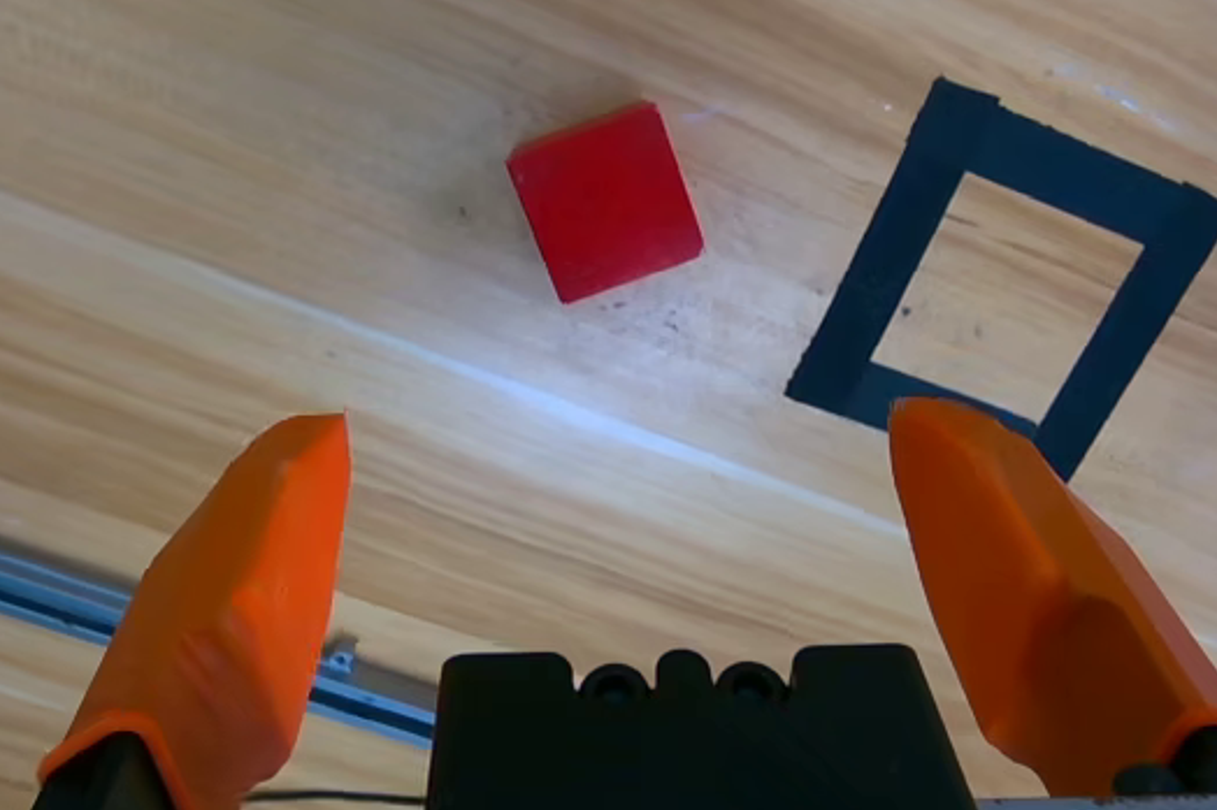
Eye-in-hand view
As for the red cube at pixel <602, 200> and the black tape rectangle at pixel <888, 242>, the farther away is the black tape rectangle.
